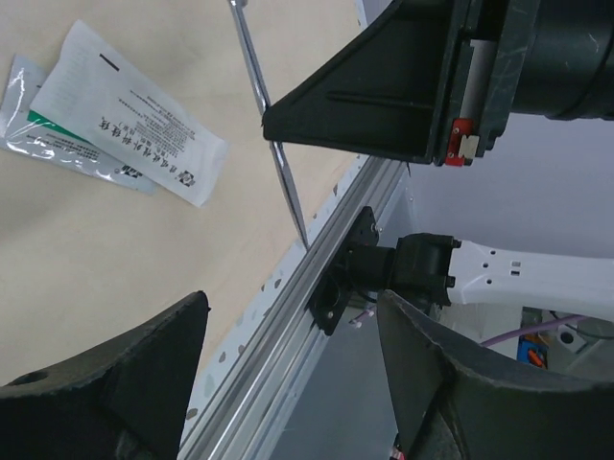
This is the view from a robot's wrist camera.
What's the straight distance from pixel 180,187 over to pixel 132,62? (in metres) 0.086 m
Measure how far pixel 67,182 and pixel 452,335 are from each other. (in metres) 0.221 m
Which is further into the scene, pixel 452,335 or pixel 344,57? pixel 344,57
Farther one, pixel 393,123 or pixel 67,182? pixel 67,182
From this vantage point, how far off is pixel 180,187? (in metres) 0.273 m
